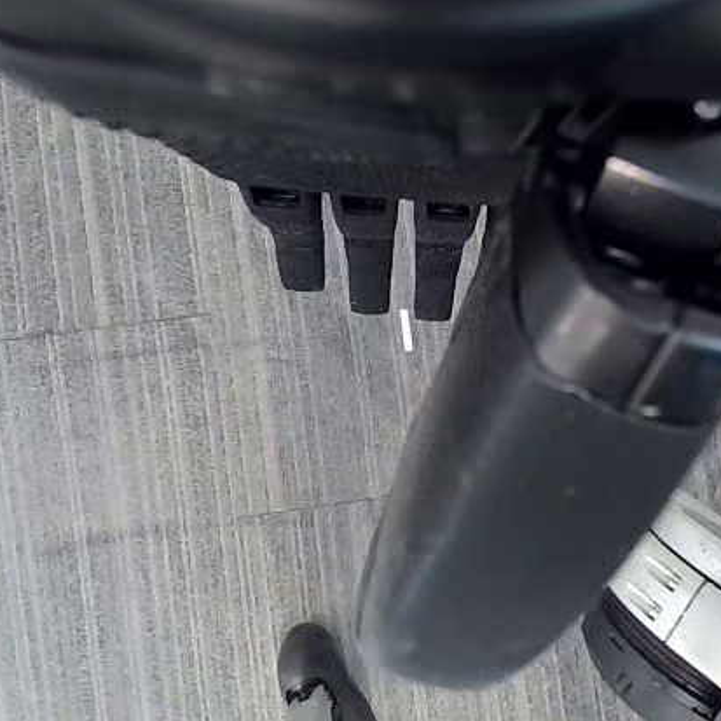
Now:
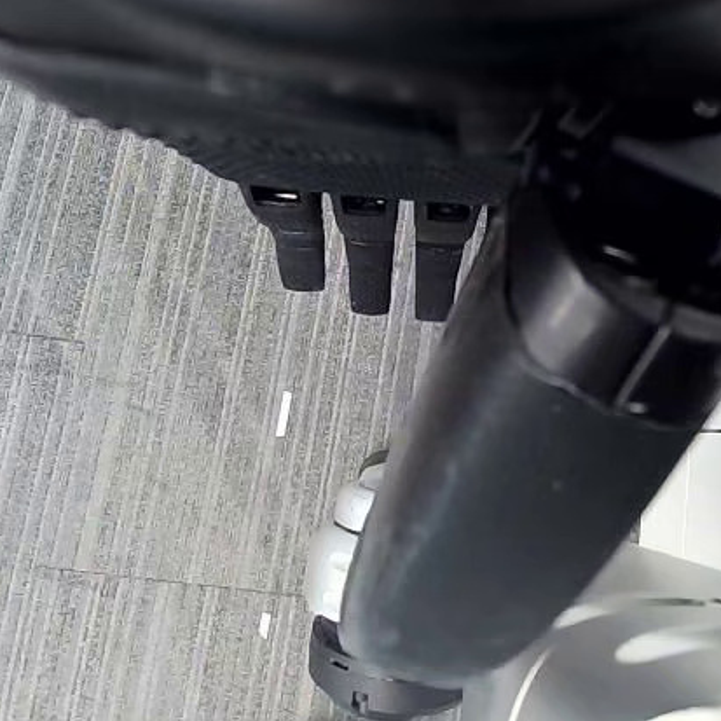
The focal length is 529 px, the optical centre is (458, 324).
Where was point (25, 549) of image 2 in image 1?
[223, 506]
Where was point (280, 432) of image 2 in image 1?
[408, 347]
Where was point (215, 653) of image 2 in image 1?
hidden
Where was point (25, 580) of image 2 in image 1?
[232, 532]
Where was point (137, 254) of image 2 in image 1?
[225, 219]
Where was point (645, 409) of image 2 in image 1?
on the gripper
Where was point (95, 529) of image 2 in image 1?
[277, 474]
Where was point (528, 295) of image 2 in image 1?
on the gripper
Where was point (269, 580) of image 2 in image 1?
hidden
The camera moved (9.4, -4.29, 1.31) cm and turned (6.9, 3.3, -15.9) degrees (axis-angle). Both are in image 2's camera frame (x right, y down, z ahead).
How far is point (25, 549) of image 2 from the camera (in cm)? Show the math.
Match in image 1: (223, 506)
Lens distortion: small
Without the rotation = (223, 506) rotated by (-6.9, -3.3, 15.9) degrees = (121, 504)
Disparity in x = 121 - 25 = 96 px
Pixels from centre = 121 - 458 = -337 px
Depth = (focal length · move right - pixels from centre · move ahead) / disparity = (529 · 9.4 - (-337) · 1.31) / 96 = (4972.6 - (-441.47)) / 96 = 5414.07 / 96 = 56.4 cm
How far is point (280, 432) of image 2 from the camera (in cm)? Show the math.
Match in image 1: (408, 347)
Lens distortion: small
Without the rotation = (408, 347) rotated by (-6.9, -3.3, 15.9) degrees = (363, 392)
Disparity in x = 363 - 280 = 83 px
Pixels from centre = 363 - 458 = -95 px
Depth = (focal length · move right - pixels from centre · move ahead) / disparity = (529 · 9.4 - (-95) · 1.31) / 83 = (4972.6 - (-124.45)) / 83 = 5097.05 / 83 = 61.4 cm
